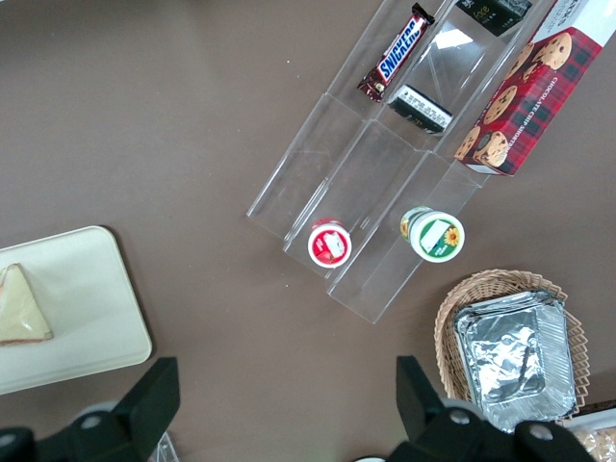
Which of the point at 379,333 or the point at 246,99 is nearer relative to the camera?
the point at 246,99

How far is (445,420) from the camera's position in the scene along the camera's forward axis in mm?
100

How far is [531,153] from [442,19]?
0.800 ft

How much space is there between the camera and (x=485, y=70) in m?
0.551

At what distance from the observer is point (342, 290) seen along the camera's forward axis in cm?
61.8

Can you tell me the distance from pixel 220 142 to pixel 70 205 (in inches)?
10.47

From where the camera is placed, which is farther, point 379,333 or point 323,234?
point 379,333

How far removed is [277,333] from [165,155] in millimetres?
346

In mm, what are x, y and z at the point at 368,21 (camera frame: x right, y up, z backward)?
(80, 305, -567)

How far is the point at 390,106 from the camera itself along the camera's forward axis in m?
0.490

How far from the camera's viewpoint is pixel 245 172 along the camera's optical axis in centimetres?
60.8

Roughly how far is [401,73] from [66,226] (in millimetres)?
571

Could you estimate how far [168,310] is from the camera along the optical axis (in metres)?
0.653

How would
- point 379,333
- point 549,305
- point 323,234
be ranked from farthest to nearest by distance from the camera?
point 379,333
point 549,305
point 323,234

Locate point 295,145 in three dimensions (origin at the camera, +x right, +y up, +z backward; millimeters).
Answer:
(-28, 129, -598)

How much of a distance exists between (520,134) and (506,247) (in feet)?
0.802

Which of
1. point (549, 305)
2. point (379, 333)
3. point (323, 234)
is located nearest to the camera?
point (323, 234)

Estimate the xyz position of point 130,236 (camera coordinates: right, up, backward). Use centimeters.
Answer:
(-30.1, -1.3, -63.0)

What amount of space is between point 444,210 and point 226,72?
0.378 m

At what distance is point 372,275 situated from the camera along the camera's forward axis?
609 millimetres

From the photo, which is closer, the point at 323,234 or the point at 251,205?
the point at 323,234

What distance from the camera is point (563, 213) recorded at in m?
0.613

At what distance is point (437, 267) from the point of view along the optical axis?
0.628 meters
